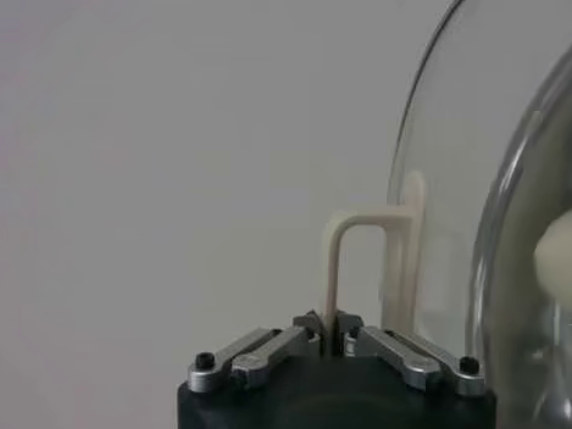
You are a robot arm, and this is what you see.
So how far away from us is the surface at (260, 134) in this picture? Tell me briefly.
That's 48.3cm.
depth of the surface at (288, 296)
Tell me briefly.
53.2cm or so.
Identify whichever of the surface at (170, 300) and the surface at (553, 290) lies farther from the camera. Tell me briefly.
The surface at (170, 300), by depth.
